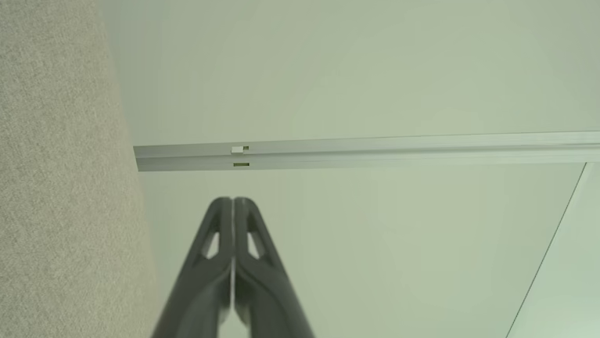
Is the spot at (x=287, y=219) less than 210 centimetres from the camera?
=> Yes
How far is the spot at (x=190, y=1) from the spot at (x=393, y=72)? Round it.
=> roughly 39 centimetres
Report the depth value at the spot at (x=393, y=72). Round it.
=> 76 centimetres or so.
